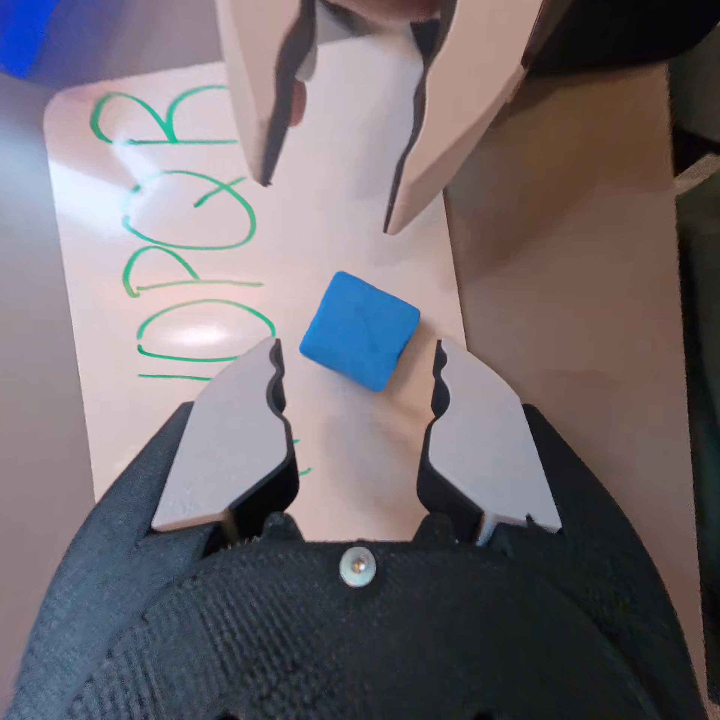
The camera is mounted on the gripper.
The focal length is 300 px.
Measured from the camera, the surface at 17,647 is 17.6 centimeters away.
The surface at 414,475 and the surface at 17,647 are 25.3 centimeters apart.
The estimated depth of the surface at 28,30 from the camera is 17.5 centimeters.
Relative to the camera, the surface at 236,167 sits at a depth of 18.0 centimeters.
Between the surface at 638,153 and the surface at 719,131, the distance is 16.0 centimeters.
The z-distance from the camera to the surface at 54,300 is 18.1 centimeters.
